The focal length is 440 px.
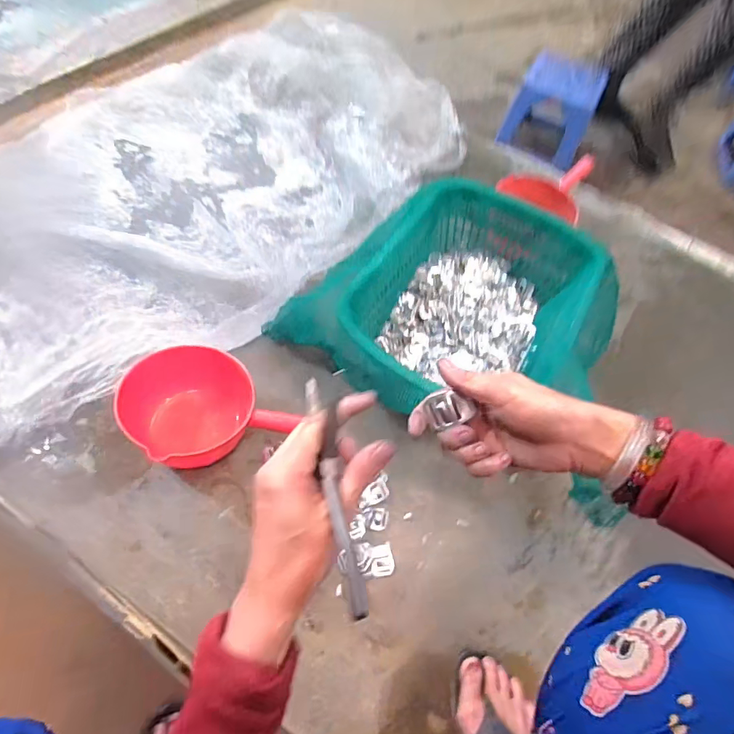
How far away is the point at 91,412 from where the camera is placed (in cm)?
69.7

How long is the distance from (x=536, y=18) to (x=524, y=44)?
226 millimetres

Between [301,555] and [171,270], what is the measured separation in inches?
27.64

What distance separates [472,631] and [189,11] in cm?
213.4

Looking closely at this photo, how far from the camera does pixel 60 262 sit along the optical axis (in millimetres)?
848

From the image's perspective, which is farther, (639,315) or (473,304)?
(639,315)

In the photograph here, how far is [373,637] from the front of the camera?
0.58 metres

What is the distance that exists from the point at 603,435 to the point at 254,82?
1.31 m

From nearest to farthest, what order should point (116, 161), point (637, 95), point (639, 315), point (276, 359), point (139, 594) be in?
point (139, 594) < point (276, 359) < point (639, 315) < point (116, 161) < point (637, 95)

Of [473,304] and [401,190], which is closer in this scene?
[473,304]

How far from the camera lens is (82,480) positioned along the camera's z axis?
64.4 cm

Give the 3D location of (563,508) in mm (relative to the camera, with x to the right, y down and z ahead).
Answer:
(315, 227, 708)

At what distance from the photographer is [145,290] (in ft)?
2.73

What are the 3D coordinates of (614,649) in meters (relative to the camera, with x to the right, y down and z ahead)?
(0.164, 0.187, 0.291)

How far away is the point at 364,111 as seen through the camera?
3.738 feet

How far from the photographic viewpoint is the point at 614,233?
1.07 m

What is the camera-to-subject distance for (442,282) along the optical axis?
83.9cm

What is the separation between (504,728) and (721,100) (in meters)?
2.20

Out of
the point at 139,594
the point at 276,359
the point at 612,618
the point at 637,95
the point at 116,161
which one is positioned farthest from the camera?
the point at 637,95

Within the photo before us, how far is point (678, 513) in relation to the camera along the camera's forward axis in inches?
11.06

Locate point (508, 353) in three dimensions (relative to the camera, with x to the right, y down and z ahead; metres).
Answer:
(0.243, -0.024, 0.754)

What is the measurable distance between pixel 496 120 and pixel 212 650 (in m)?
1.66

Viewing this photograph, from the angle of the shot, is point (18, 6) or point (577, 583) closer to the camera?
point (577, 583)
